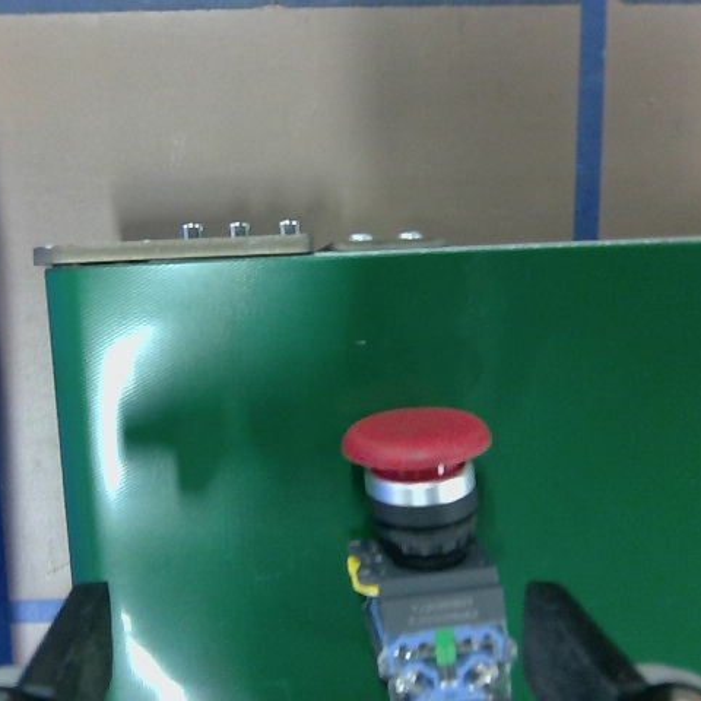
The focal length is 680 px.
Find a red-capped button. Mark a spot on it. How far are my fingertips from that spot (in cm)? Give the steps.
Where the fingertips would meet: at (323, 596), depth ≈ 16.0 cm
Red-capped button: at (402, 444), depth ≈ 19.3 cm
Forward = object depth − fingertip depth = 19.3 − 16.0 = 3.3 cm
Right of the fingertips ≈ 2.5 cm
Down from the fingertips ≈ -3.1 cm
Total distance = √(forward² + right² + down²) = √(3.3² + 2.5² + (-3.1)²) = 5.2 cm
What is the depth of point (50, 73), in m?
0.255
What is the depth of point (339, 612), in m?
0.205
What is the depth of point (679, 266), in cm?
19.5
